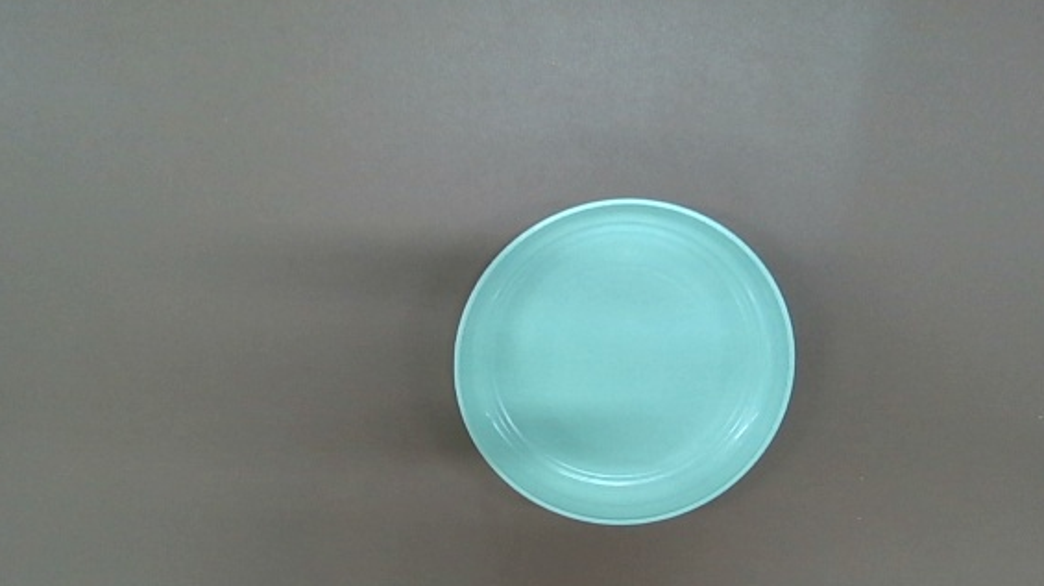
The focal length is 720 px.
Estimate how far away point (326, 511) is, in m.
0.483
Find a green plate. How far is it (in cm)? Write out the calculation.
Pixel: (625, 346)
Edge pixels: (455, 362), (793, 362)
Size in the image = 793 - 455 = 338 px
True size ≈ 19.6 cm
Distance from the camera = focal length · true size / size in the image = 720 · 19.6 / 338 = 41.8 cm
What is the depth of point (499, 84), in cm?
39.3
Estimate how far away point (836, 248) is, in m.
0.414
